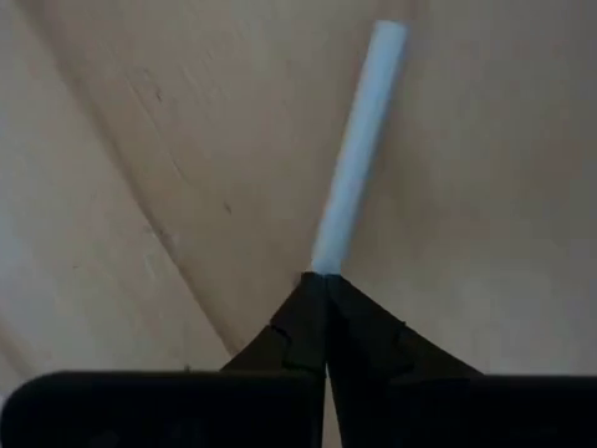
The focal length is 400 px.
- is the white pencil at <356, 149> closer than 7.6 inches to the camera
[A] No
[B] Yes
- [B] Yes
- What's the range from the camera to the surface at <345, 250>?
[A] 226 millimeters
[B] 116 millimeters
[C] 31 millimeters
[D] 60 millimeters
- [B] 116 millimeters
